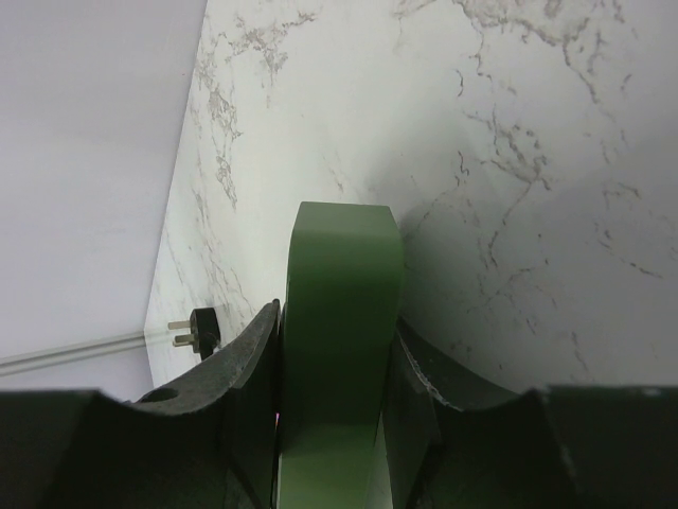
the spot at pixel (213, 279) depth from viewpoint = 14.0 inches
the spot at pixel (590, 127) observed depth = 3.4 inches
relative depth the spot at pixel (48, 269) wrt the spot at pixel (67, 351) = -12.2 inches
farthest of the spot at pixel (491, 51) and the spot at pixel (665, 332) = the spot at pixel (491, 51)
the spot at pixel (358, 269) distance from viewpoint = 3.9 inches
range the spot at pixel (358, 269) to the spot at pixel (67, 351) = 38.1 inches
